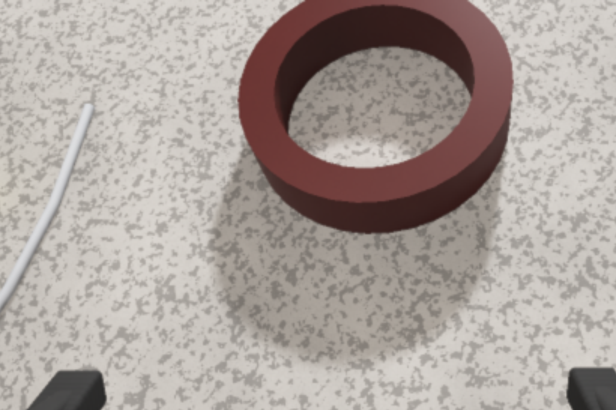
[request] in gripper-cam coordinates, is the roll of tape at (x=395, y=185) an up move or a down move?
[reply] Up.
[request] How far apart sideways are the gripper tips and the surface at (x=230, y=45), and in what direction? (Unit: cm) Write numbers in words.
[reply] Left: six centimetres.
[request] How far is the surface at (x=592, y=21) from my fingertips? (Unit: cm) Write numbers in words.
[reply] Twenty-one centimetres.
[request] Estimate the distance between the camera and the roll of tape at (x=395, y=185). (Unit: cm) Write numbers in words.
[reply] Twenty-four centimetres.
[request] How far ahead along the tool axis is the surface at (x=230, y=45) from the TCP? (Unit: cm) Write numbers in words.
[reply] Nineteen centimetres.
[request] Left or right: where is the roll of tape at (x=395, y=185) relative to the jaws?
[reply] Right.
